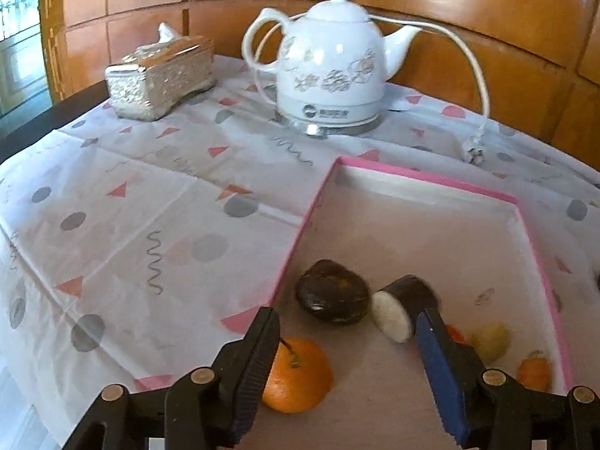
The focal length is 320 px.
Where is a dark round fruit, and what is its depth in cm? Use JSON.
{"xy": [333, 291], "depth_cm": 18.5}
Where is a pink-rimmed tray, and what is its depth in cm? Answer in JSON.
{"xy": [488, 248], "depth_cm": 26.9}
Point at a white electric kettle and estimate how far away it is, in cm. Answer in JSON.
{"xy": [337, 75], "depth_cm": 34.7}
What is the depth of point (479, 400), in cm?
6.9
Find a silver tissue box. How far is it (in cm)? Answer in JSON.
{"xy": [160, 75], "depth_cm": 37.8}
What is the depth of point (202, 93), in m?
0.48
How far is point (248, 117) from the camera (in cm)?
40.9
